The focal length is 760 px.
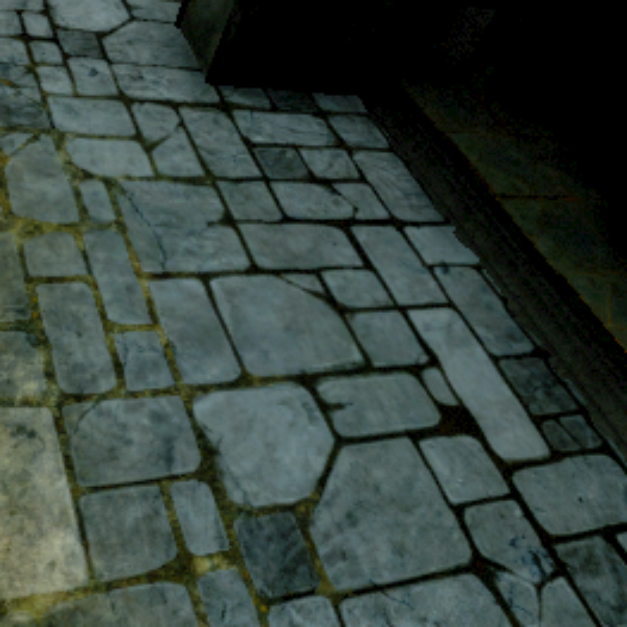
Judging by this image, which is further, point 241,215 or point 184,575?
point 241,215

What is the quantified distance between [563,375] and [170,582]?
127 inches

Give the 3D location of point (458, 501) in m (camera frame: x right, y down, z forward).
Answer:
(0.73, 0.99, 4.51)

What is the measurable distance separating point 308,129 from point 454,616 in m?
3.90

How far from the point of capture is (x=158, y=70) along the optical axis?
6142mm

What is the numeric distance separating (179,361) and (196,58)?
3.39 metres

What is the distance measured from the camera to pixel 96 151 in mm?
5133

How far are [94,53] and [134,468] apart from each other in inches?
148

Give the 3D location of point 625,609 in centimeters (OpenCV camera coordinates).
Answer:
(152, 148, 453)

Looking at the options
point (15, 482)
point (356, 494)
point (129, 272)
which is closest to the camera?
point (15, 482)

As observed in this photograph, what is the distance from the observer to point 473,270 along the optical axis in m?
6.04

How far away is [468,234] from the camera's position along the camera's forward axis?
20.5ft

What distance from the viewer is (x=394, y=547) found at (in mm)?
4119

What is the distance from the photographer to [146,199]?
5.03 meters

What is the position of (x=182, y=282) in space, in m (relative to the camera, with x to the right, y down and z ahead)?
(-0.82, -0.20, 4.67)

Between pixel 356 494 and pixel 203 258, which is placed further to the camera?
pixel 203 258

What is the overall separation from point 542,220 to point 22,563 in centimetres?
465

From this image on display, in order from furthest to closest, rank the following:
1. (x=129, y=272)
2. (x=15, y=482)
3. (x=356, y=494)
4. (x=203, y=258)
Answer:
(x=203, y=258) → (x=129, y=272) → (x=356, y=494) → (x=15, y=482)

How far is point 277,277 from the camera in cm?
507

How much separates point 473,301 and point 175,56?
3.19 metres

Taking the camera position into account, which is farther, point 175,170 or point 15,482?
point 175,170

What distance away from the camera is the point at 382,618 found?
12.6 ft

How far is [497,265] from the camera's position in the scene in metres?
6.12
